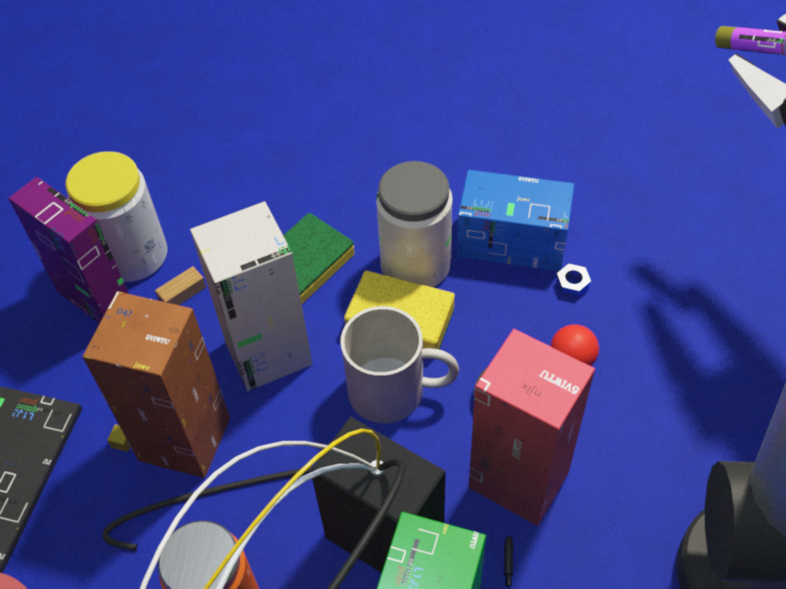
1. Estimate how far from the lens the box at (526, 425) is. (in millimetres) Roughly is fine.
843 mm.
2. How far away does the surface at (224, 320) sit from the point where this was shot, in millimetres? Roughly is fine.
991 mm.
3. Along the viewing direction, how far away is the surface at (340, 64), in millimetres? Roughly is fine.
1363 mm.
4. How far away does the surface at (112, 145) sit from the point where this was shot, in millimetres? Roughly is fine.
1292 mm.
